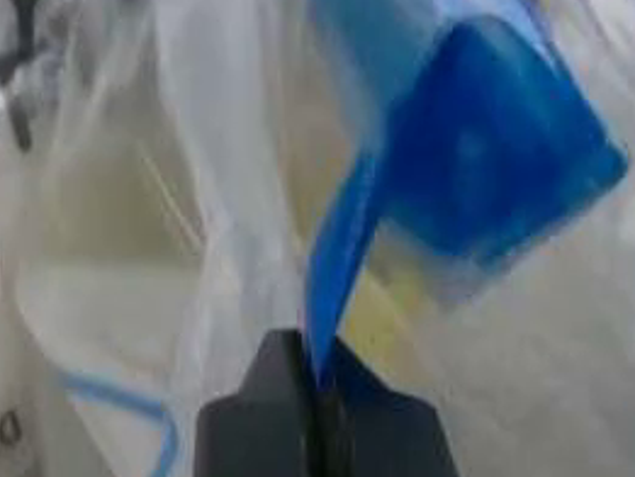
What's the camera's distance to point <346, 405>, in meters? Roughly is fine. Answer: 0.11 m
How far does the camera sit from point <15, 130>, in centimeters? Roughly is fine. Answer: 33 cm
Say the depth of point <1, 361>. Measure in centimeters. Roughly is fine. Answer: 34 cm
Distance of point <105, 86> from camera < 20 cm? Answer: nope
